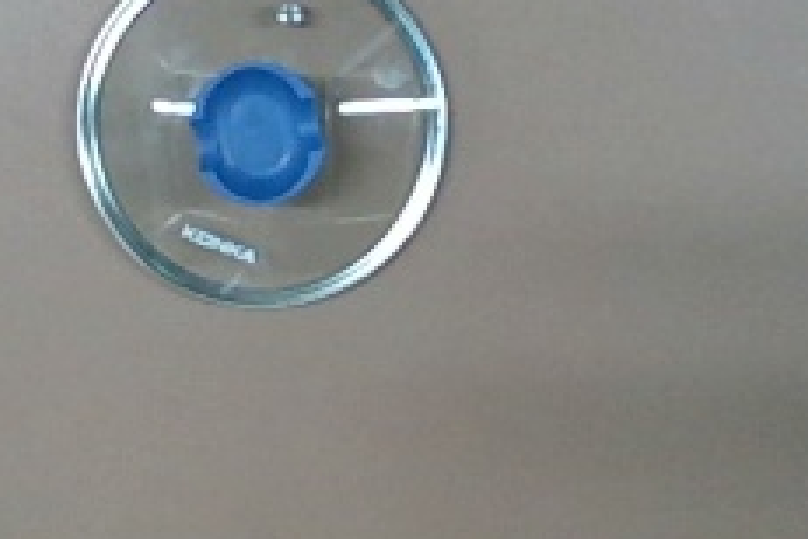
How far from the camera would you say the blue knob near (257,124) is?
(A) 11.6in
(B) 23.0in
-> (B) 23.0in
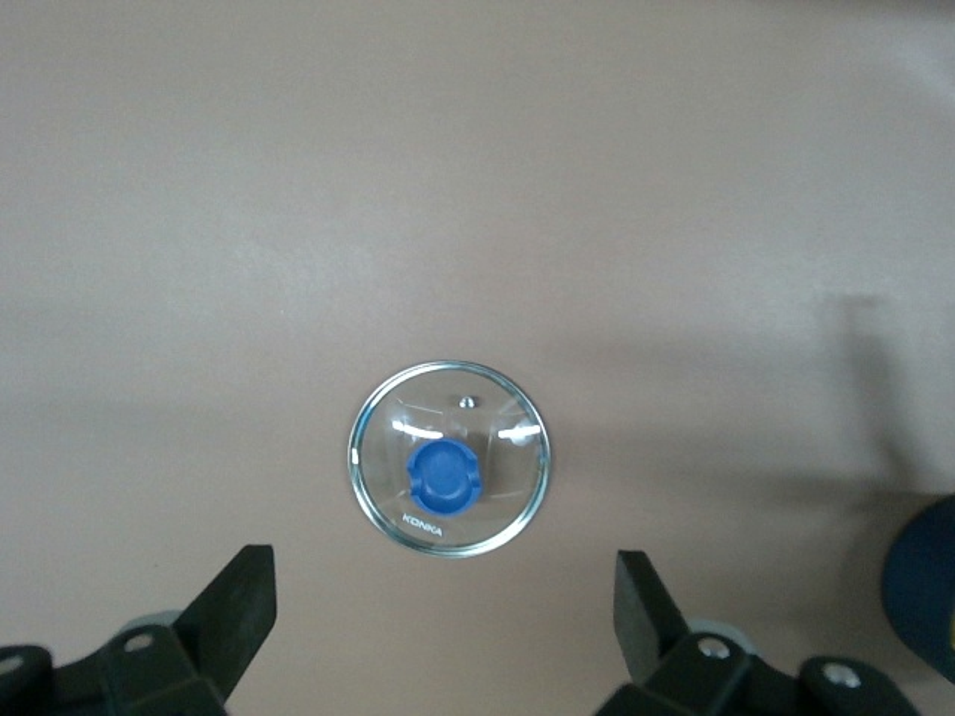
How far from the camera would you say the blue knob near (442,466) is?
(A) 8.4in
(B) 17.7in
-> (B) 17.7in
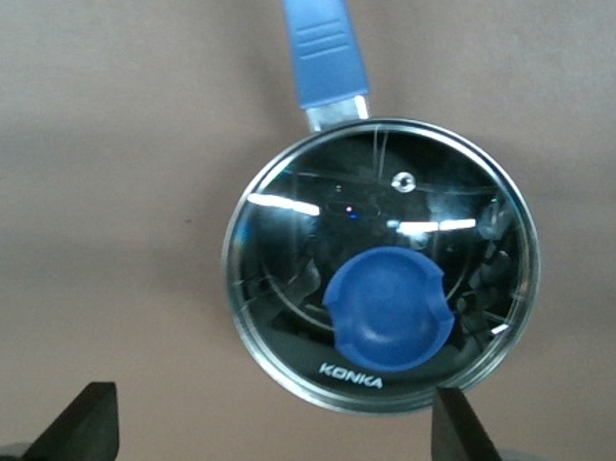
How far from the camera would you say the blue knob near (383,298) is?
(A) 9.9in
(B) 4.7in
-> (A) 9.9in
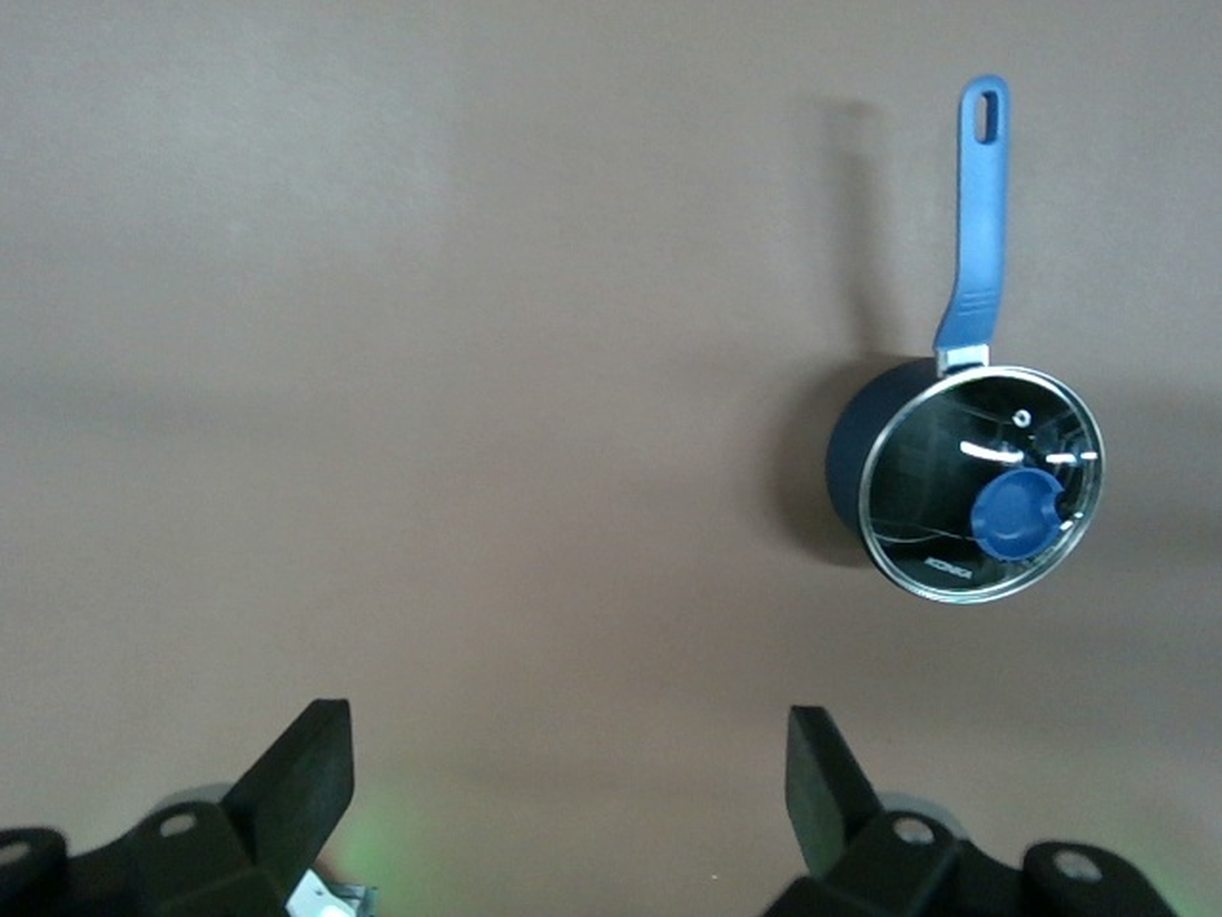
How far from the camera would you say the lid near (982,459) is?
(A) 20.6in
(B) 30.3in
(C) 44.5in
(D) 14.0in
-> (A) 20.6in
